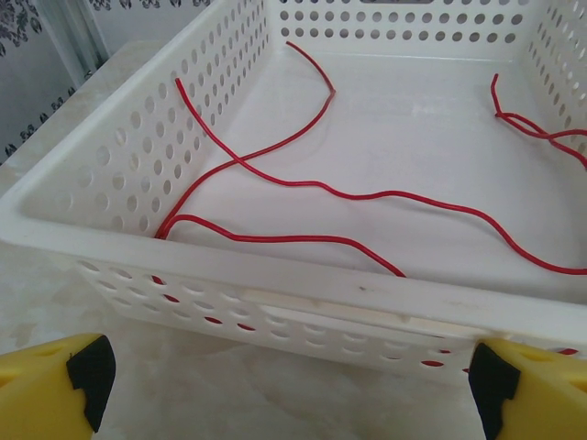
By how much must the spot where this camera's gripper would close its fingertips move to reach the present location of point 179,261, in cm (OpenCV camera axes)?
(-3.2, -2.3, 0.9)

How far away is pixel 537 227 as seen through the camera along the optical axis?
199 millimetres

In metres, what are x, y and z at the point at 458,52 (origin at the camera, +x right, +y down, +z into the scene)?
(0.159, -0.159, 0.333)

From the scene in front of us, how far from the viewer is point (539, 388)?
0.070 meters

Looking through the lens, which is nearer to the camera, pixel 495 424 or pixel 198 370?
pixel 495 424

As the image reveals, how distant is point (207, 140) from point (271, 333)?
0.157 m

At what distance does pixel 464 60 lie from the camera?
33.3 cm

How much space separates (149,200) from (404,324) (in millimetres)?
152

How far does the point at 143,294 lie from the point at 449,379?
5.06 inches

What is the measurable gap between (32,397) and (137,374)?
0.339 feet

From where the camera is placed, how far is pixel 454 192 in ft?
0.728

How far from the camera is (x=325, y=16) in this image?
0.342 m

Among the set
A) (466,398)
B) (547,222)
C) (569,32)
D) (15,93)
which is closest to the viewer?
(466,398)

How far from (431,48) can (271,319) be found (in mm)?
318

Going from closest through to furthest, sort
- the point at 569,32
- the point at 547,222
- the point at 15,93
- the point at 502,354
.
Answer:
the point at 502,354 < the point at 547,222 < the point at 569,32 < the point at 15,93

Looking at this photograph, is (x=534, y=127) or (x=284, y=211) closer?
(x=284, y=211)

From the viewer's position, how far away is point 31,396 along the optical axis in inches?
2.66

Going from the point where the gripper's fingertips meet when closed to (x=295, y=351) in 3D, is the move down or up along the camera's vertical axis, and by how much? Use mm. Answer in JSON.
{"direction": "down", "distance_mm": 23}

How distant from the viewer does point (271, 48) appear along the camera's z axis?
0.359 m

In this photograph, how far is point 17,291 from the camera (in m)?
0.198

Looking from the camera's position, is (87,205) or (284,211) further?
(284,211)

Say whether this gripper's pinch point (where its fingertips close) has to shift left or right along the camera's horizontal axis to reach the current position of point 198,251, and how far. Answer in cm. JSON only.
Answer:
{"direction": "left", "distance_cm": 2.6}

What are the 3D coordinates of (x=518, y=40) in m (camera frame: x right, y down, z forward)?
(0.204, -0.161, 0.315)

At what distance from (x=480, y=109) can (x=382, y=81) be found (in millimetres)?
86

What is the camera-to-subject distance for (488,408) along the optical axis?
0.285ft

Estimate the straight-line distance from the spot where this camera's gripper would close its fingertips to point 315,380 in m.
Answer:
0.072

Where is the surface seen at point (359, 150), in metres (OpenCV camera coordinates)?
(0.051, -0.051, 0.256)
